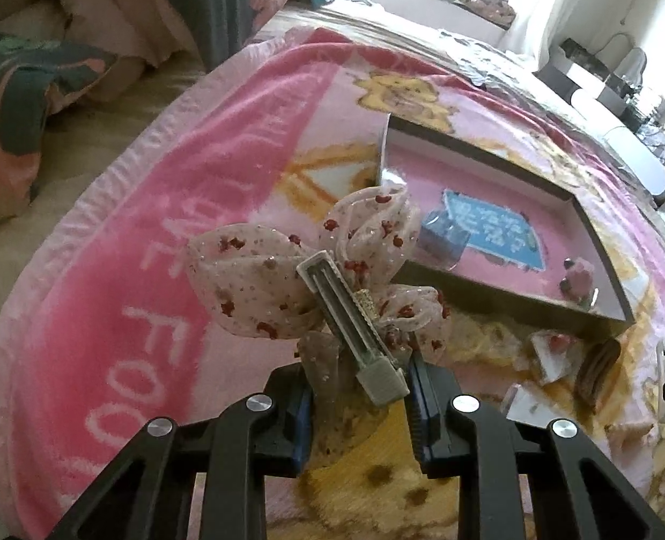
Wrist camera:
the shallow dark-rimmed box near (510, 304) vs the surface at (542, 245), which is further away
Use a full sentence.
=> Looking at the shallow dark-rimmed box near (510, 304) and the surface at (542, 245), the one further back is the surface at (542, 245).
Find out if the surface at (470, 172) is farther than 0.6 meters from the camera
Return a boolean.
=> false
